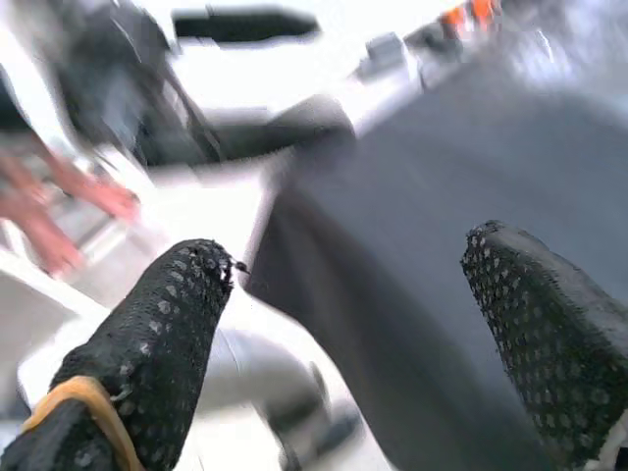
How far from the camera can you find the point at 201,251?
0.294 feet

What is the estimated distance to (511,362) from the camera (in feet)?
0.269

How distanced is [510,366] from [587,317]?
0.026 metres

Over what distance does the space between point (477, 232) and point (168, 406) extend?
7.6 centimetres

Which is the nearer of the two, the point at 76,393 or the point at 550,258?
the point at 76,393

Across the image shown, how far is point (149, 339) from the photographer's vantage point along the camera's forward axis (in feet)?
0.208

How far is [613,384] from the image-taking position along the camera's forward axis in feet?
0.186

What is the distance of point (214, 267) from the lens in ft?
0.304

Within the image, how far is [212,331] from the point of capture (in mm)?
88

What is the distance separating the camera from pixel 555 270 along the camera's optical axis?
72mm

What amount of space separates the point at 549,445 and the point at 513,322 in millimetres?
22

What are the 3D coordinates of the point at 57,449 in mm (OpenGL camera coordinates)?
(-33, -28, -51)

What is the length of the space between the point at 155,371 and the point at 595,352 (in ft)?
0.215

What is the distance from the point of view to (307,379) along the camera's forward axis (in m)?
0.431

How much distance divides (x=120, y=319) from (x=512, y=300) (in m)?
0.073

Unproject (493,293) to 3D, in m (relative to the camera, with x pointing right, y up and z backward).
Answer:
(0.040, -0.014, -0.088)

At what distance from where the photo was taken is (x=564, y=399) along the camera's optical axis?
0.214ft

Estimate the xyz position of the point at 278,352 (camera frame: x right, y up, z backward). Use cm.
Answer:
(-3.6, -12.2, -40.3)

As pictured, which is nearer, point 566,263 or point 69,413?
point 69,413
